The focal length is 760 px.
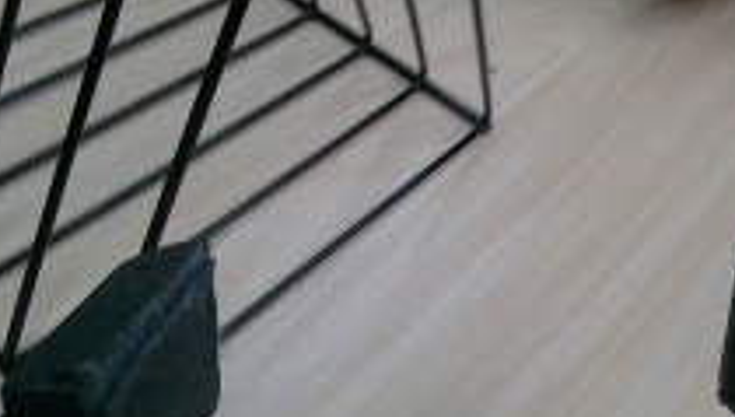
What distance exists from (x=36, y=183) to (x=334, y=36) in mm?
139

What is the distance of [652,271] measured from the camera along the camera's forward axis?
0.273m

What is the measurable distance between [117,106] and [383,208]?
0.357ft

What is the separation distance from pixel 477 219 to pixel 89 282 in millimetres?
134

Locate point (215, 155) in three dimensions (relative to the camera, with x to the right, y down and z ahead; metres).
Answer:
(-0.055, -0.019, 0.283)

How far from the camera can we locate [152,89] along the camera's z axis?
0.302 m

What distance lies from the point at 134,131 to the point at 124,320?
22.1 cm

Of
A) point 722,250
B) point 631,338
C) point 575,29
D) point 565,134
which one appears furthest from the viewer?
point 575,29

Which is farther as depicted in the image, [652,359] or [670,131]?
[670,131]

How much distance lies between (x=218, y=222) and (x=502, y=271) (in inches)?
3.90

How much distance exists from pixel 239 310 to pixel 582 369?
112 mm

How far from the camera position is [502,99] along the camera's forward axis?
325 millimetres

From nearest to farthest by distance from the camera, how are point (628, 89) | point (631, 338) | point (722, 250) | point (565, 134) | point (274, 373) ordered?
1. point (274, 373)
2. point (631, 338)
3. point (722, 250)
4. point (565, 134)
5. point (628, 89)

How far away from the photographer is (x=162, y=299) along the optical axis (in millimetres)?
83

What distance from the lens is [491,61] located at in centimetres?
34.1

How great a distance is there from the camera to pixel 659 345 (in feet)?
0.826

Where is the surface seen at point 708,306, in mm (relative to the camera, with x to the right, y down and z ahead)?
(122, 35, 265)

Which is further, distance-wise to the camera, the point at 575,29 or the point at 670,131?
the point at 575,29

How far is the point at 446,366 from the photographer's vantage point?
23.7 cm

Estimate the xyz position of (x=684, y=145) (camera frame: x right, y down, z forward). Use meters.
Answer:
(0.136, -0.027, 0.320)

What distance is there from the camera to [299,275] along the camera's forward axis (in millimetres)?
251

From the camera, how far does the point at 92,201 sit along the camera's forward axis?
26.2 cm

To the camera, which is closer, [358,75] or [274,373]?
[274,373]
